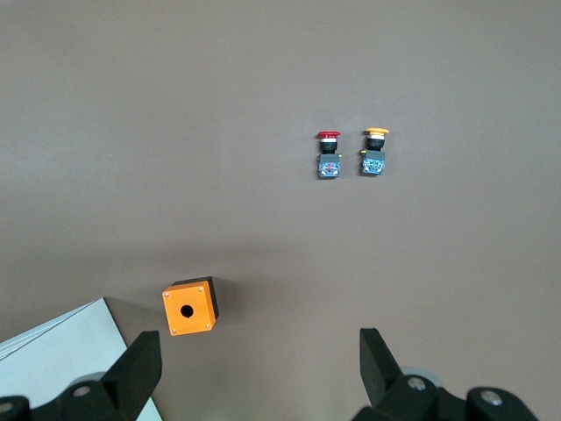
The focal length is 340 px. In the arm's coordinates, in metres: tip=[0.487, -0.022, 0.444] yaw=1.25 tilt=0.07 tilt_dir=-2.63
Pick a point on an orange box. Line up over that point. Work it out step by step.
Orange box: pixel (189, 300)
Going straight down, the gripper lands at: (287, 227)
Offset right in the picture ≈ -0.161 m
Offset up in the picture ≈ -0.114 m
Picture right, in the arm's axes = (cos(yaw), sin(yaw)) = (cos(1.25), sin(1.25)) = (0.315, 0.949)
Picture up, in the arm's axes = (-sin(yaw), cos(yaw)) = (-0.949, 0.315)
Move = offset right × picture right + offset up × picture up = -0.161 × (0.315, 0.949) + (-0.114) × (-0.949, 0.315) = (0.057, -0.189) m
Goal = tip + move = (0.487, -0.022) + (0.057, -0.189) = (0.544, -0.211) m
Distance to move = √(0.057² + (-0.189)²) = 0.197 m
Lined up to begin with (within 0.02 m)? 0.197 ≥ 0.02, so no
